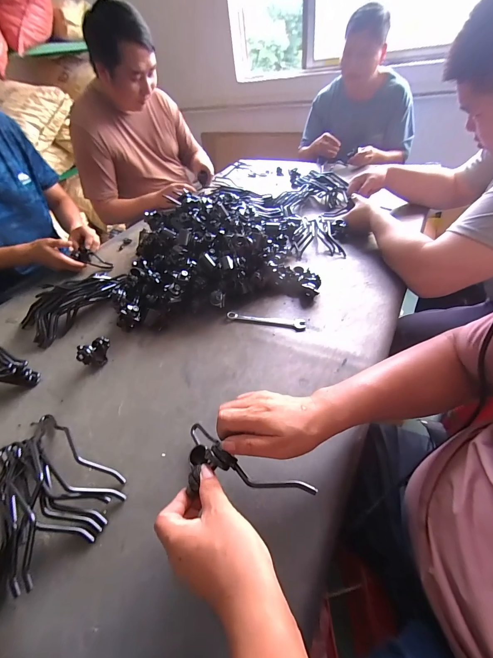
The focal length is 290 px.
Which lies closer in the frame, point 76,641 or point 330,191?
point 76,641

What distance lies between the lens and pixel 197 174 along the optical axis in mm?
1182

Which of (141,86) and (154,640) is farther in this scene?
(141,86)

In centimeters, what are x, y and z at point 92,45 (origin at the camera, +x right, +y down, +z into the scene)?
(-48.9, -89.6, 91.7)

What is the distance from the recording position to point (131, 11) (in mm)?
824

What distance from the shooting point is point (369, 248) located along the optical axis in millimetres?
797

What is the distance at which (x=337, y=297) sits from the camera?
0.652m

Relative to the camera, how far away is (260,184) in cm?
136.8

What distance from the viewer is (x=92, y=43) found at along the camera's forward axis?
904mm

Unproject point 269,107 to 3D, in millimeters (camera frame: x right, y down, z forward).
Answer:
(173, -1695, 2211)

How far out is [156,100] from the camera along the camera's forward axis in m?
1.121

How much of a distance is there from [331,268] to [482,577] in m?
0.620

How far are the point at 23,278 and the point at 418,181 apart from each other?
1263 mm

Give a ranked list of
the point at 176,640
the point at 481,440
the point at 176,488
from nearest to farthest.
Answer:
the point at 176,640
the point at 481,440
the point at 176,488

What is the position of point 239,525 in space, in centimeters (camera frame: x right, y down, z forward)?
(-0.6, 17.2, 25.4)

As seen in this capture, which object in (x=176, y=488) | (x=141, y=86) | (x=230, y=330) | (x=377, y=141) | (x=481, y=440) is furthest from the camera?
(x=377, y=141)

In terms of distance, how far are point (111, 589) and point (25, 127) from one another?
1956mm

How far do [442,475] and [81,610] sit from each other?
1.404ft

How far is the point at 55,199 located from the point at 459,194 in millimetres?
1330

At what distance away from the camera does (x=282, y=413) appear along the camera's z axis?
1.094 ft

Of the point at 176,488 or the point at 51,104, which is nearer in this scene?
the point at 176,488

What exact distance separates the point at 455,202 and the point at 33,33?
2.066 metres

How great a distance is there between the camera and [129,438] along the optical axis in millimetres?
448
